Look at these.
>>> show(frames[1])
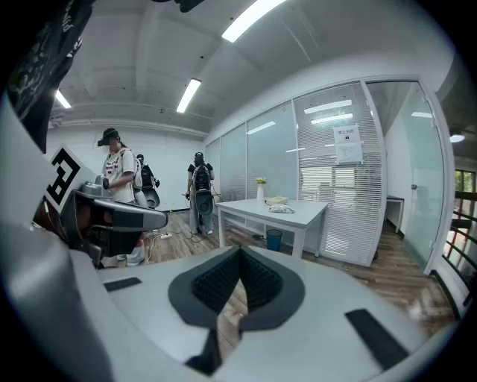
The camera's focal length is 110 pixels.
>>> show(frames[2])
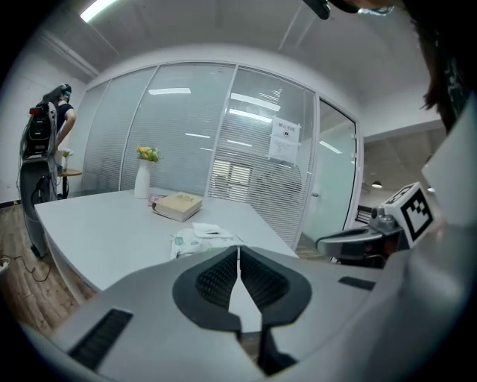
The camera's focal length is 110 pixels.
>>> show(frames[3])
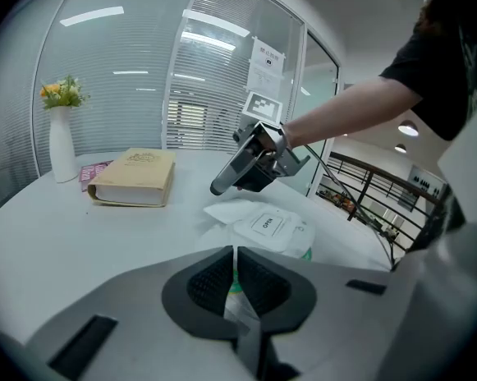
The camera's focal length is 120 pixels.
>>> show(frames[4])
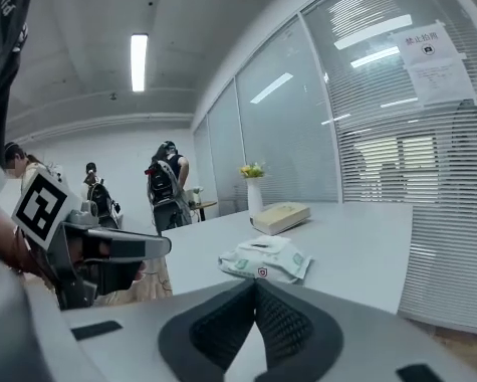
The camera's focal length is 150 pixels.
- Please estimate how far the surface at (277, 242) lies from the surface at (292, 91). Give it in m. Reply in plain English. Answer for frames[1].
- Around 2.55 metres, point to point.
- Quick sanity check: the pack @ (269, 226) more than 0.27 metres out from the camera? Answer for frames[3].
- no
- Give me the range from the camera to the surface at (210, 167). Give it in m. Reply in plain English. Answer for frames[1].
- 2.08 metres, roughly.
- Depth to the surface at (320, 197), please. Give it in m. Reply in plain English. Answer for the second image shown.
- Roughly 1.86 metres from the viewpoint.
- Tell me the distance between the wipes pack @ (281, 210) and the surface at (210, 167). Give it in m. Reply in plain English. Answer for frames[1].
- It comes to 1.64 metres.
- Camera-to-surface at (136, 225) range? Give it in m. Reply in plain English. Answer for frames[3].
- It's roughly 0.17 metres from the lens.
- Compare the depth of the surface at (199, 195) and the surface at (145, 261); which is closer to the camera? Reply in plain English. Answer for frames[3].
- It looks like the surface at (145, 261) is nearer.
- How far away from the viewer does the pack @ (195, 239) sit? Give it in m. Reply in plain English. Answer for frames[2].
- About 0.24 metres.
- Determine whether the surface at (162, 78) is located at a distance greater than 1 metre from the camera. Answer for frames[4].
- yes
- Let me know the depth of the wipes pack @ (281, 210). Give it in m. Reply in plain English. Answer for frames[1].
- Looks like 0.85 metres.
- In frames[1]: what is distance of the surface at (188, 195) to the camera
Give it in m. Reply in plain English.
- That's 2.15 metres.
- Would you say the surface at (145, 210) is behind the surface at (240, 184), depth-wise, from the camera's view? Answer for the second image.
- no
